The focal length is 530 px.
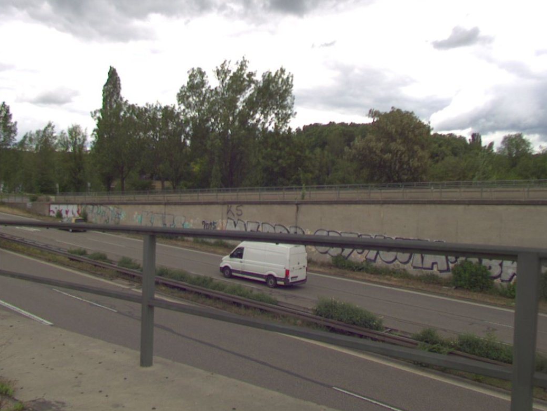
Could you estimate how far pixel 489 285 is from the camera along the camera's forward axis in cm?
3232

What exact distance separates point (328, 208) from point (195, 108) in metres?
31.0

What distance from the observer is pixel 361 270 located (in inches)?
1475

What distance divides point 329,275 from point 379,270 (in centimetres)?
715

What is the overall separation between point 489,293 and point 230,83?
3991 cm

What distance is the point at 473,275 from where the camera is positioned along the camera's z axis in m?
32.6

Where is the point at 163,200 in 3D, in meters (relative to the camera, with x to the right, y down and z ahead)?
(-13.09, -0.58, 61.53)

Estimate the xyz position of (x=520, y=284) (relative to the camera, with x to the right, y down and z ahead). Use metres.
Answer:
(14.15, 4.38, 31.64)

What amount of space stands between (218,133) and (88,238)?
63.1 ft

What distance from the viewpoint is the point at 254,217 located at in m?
43.9

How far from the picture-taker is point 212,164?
68351mm

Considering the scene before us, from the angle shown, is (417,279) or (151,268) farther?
(417,279)

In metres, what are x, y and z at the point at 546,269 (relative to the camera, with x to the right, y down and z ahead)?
(15.23, 3.45, 30.95)

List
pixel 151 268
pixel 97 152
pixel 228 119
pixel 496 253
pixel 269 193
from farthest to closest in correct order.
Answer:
pixel 97 152
pixel 228 119
pixel 269 193
pixel 496 253
pixel 151 268

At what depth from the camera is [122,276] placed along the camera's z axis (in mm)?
31610

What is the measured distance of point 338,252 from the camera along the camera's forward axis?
3908cm

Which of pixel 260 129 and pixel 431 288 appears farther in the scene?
pixel 260 129

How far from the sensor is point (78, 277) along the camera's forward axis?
31.8m

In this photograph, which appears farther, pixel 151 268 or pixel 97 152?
pixel 97 152

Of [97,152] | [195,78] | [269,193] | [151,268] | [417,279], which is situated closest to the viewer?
[151,268]

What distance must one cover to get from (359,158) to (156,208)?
2057cm

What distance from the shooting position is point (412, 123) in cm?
4576

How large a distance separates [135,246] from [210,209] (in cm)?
744
